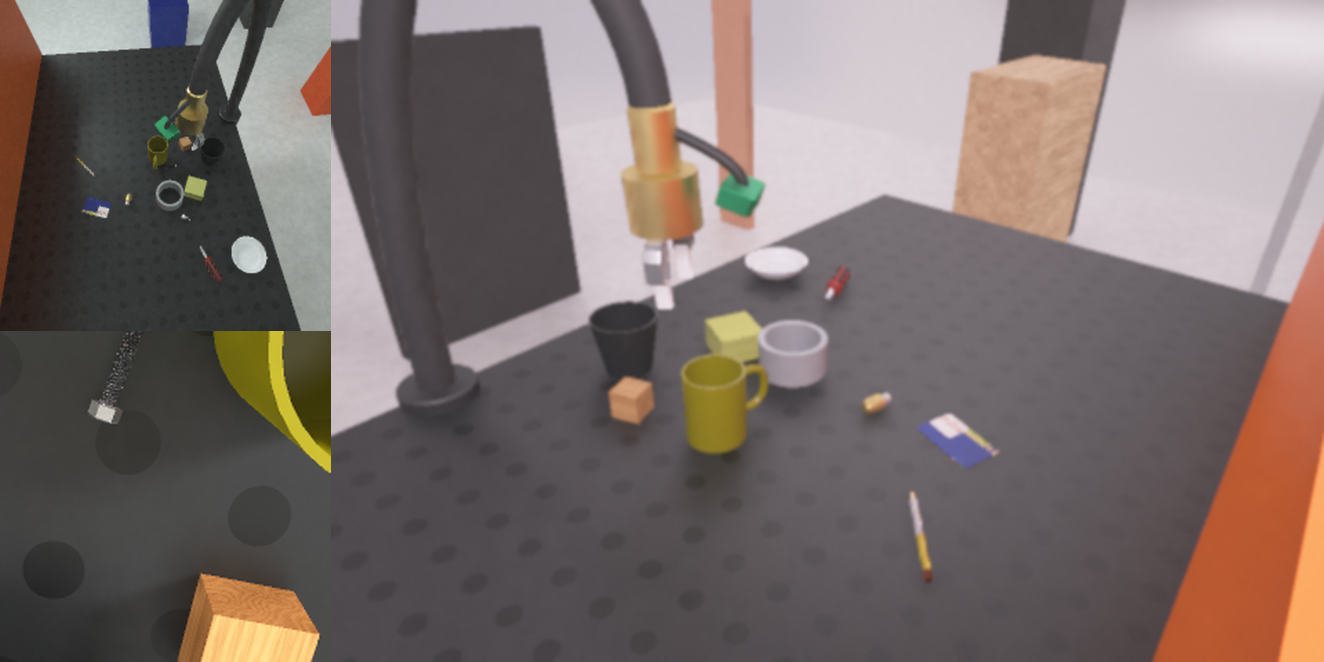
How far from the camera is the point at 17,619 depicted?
0.900ft

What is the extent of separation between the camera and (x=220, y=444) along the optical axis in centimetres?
26.2

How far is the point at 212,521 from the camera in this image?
270mm

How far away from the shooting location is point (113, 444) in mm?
259

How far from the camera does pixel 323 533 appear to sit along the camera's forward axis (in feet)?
0.90

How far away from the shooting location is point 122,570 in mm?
272
